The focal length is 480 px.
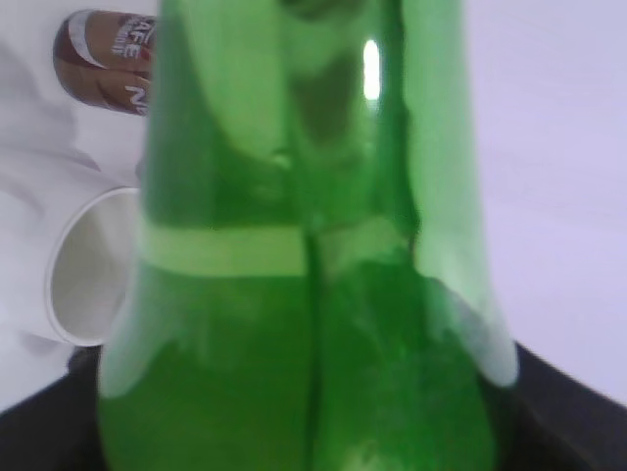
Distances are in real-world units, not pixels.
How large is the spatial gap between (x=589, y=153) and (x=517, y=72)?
0.313 ft

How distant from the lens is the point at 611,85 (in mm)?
424

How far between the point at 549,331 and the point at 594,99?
20.9cm

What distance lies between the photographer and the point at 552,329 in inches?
17.38

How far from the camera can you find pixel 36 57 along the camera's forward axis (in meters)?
0.304

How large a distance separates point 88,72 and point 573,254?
418 millimetres

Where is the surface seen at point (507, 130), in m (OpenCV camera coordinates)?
(0.172, -0.078, 0.434)

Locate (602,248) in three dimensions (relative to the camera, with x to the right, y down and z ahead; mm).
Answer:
(257, 28, 435)

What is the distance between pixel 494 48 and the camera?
441 mm

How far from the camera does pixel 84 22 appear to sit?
12.31 inches

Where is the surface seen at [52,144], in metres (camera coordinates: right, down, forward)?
(-0.176, -0.049, 0.325)

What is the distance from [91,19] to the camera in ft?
1.029

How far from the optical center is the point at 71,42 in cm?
31.1

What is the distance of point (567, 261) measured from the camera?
0.438m

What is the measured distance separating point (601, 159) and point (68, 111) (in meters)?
0.432

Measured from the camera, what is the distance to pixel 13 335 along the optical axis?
0.330 metres

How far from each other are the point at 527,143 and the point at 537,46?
8.7cm
